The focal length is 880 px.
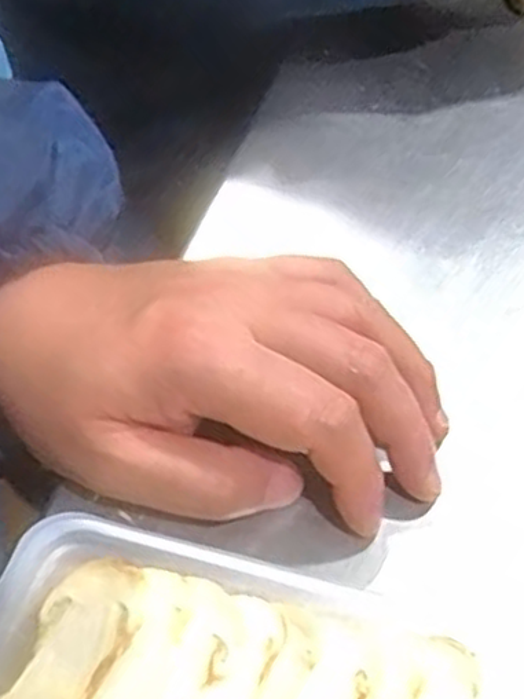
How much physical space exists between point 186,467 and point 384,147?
0.20m

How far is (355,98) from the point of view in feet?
1.38

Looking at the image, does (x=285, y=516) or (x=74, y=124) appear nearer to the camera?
(x=285, y=516)

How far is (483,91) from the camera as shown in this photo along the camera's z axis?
42.0 cm

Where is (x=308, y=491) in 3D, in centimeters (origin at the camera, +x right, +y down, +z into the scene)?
(1.6, 4.7, 28.8)

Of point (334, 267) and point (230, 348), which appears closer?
point (230, 348)

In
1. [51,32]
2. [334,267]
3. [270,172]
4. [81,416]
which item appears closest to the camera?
[81,416]

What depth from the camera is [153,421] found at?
0.27m

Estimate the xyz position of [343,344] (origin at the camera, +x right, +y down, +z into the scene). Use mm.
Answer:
(25, -1, 270)

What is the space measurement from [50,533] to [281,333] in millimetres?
90

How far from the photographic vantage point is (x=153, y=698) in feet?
0.77

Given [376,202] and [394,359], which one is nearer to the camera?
[394,359]

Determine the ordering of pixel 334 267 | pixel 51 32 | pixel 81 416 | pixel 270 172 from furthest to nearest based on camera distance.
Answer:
pixel 51 32 → pixel 270 172 → pixel 334 267 → pixel 81 416

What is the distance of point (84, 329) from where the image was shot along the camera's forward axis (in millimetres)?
278

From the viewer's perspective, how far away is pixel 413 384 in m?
0.28

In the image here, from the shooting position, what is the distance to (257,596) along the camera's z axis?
0.25 metres

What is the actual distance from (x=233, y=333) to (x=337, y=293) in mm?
44

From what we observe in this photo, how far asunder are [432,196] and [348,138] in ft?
0.17

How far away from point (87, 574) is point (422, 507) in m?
0.11

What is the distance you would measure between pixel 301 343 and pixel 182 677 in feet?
0.33

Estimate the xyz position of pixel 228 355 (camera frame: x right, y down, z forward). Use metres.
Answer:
(-0.009, 0.002, 0.260)

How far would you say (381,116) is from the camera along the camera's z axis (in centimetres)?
40.8

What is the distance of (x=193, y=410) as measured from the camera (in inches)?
10.33
